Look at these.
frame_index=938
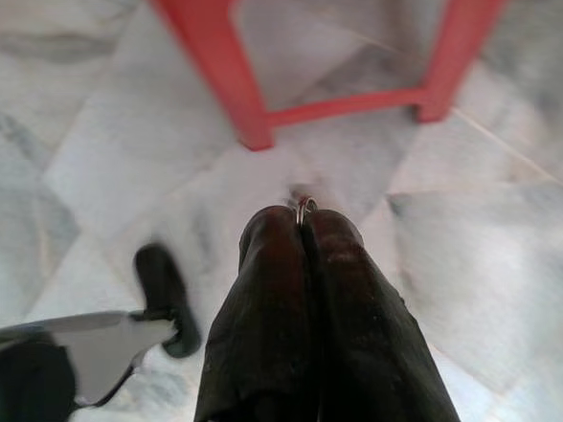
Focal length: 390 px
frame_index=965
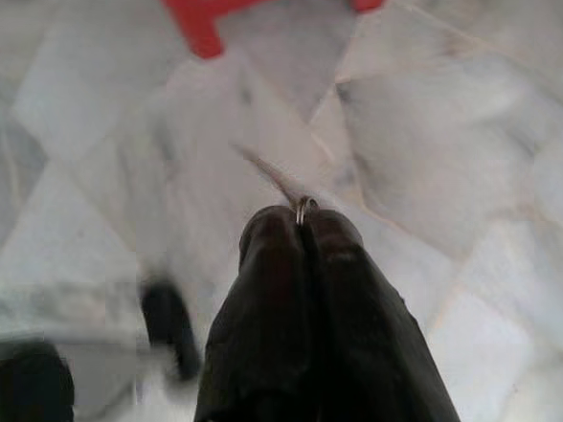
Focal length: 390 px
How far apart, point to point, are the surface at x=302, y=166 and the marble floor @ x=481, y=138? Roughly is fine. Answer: 285 mm
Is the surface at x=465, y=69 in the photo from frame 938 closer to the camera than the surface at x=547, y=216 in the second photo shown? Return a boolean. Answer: True
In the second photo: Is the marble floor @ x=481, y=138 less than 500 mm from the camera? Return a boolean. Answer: False
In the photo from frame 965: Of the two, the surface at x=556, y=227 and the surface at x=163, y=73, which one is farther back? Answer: The surface at x=163, y=73
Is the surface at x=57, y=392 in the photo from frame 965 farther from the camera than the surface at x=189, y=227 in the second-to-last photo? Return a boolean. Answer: False
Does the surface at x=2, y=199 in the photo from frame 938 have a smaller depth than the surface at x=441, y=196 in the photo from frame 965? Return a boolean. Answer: False
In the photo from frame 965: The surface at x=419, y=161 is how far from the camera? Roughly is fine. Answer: 613 mm
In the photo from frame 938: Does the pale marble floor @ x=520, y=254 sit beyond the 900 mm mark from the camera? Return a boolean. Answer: False
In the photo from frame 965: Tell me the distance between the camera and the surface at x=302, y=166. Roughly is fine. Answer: 640 mm
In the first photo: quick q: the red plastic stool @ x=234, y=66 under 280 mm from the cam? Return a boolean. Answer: False
